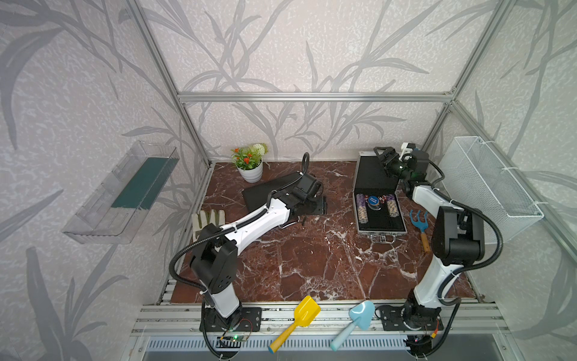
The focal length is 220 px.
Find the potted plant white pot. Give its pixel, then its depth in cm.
(248, 159), 102.9 cm
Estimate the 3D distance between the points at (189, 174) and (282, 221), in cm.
74.4
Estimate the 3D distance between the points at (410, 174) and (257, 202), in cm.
64.4
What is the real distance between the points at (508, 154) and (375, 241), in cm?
54.8
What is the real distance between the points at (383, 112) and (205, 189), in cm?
96.0
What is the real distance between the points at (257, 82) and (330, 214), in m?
0.654
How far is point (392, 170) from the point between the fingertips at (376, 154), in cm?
12.2
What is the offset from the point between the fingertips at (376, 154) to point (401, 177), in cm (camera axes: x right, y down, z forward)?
5.6, 10.1, -11.6
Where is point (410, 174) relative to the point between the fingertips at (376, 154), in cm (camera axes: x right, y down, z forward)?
6.1, 9.1, -17.1
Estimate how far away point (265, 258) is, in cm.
88.9
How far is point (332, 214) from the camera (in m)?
1.019
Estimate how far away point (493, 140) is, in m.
0.785
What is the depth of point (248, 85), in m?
0.940
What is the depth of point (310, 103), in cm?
101.3
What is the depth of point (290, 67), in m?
0.887
